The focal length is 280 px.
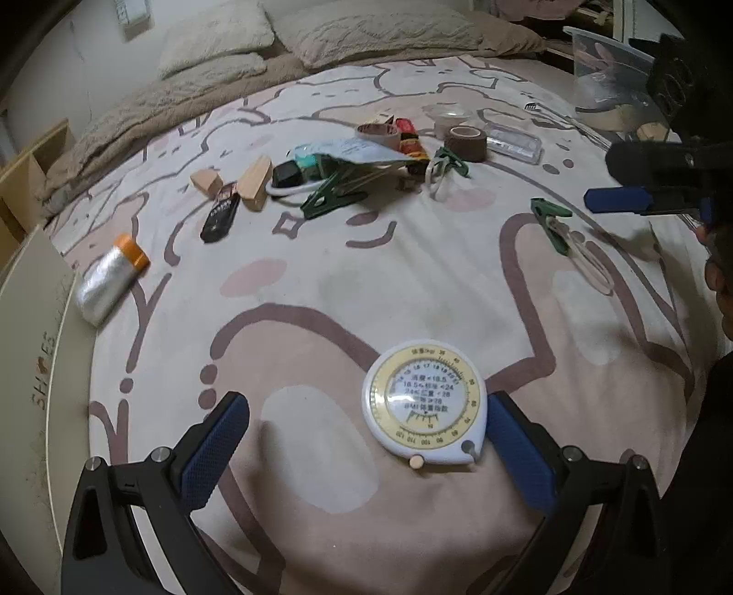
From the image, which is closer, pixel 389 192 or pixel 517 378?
pixel 517 378

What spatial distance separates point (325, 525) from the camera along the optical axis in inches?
3.66

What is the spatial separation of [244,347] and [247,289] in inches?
1.70

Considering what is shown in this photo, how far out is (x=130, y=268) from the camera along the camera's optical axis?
0.189 m

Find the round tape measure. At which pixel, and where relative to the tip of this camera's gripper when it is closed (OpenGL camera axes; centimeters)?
(424,408), offset (2.4, -0.2, 2.6)

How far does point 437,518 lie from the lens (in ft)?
0.294

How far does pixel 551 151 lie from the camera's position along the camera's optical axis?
23.1 centimetres

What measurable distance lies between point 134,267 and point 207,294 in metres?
0.108

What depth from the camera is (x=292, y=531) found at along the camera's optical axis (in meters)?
0.092

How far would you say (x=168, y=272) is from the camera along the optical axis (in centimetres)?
19.7

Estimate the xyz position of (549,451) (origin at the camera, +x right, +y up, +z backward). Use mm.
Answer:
(56, -41, -64)

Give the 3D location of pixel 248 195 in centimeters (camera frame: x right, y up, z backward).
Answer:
(-9.7, 10.1, -21.0)

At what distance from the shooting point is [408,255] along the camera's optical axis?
165 mm

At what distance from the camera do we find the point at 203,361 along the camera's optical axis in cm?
14.5

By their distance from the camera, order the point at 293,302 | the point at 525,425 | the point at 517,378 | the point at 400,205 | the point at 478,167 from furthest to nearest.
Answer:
the point at 478,167 → the point at 400,205 → the point at 293,302 → the point at 517,378 → the point at 525,425

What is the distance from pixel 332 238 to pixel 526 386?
14.6 centimetres

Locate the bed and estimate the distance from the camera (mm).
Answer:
[321,284], 163 mm

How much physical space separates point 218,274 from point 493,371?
0.606ft

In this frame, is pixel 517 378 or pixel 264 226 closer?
pixel 517 378
